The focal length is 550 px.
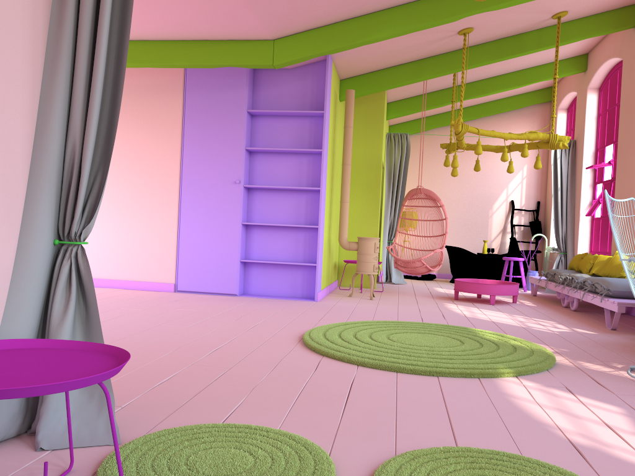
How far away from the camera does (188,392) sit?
2.82 metres

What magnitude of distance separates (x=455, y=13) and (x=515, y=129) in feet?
21.4

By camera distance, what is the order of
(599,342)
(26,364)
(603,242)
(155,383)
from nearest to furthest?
(26,364)
(155,383)
(599,342)
(603,242)

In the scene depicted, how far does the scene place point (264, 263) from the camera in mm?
7108

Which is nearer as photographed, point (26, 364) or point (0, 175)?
point (26, 364)

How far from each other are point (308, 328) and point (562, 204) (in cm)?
667

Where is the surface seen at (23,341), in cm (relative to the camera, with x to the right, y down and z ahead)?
(-96, 32, 179)

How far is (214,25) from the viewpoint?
222 inches

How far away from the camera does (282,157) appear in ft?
23.2

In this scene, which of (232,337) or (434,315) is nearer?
(232,337)

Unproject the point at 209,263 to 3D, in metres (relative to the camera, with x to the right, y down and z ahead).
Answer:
(-1.36, 0.24, 6.95)

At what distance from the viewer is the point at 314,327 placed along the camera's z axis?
16.2 ft

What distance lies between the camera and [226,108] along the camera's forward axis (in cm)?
689

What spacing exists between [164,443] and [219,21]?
461cm

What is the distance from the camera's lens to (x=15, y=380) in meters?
1.42

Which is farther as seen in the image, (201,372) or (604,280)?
(604,280)

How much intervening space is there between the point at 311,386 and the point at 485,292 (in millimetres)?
4902

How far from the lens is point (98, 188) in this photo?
2365 mm

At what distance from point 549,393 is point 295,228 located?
4.35 meters

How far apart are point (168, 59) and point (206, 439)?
5106mm

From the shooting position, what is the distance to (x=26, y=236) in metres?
2.18

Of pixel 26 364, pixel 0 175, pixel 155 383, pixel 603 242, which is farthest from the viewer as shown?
pixel 603 242

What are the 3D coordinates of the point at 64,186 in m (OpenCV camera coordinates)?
(-1.07, -0.24, 2.32)
